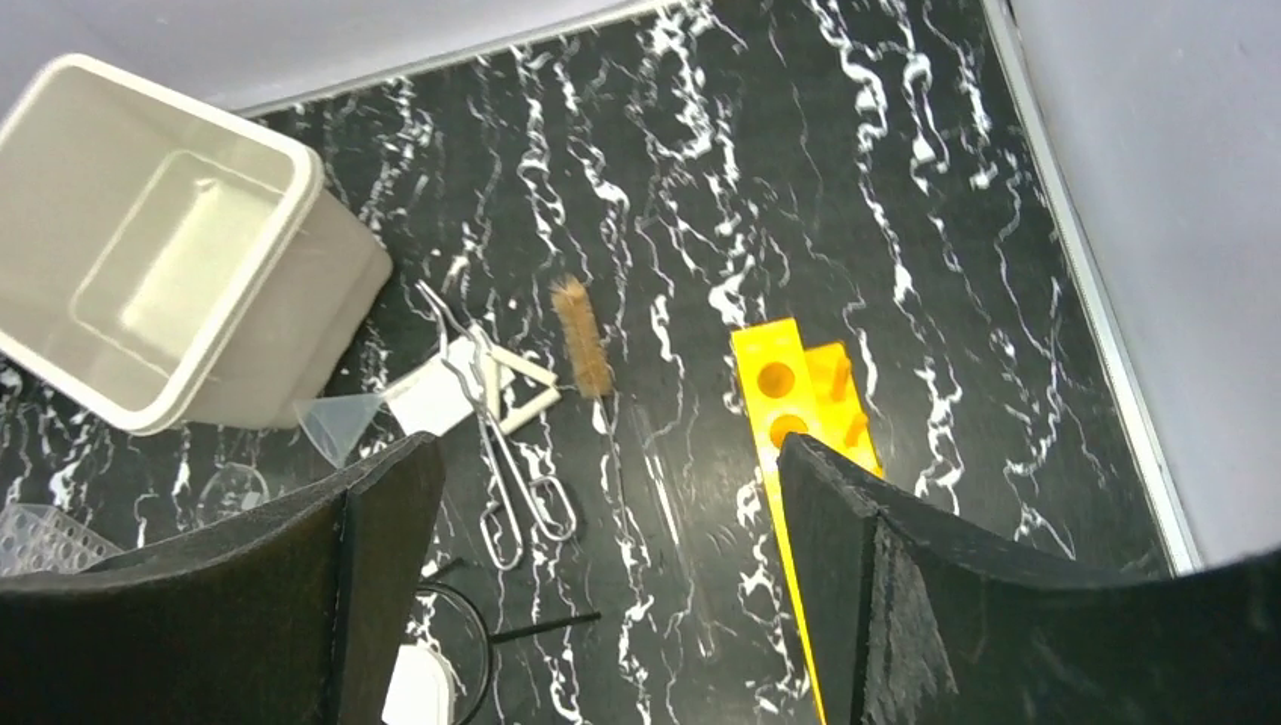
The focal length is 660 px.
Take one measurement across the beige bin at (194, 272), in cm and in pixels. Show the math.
Real size ≈ 21.7 cm
Opposite edges: (102, 415), (232, 115)
Size in pixels = √((232 − 102)² + (415 − 115)²) = 327 px
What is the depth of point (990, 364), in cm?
44.4
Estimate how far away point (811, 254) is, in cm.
49.1
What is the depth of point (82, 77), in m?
0.508
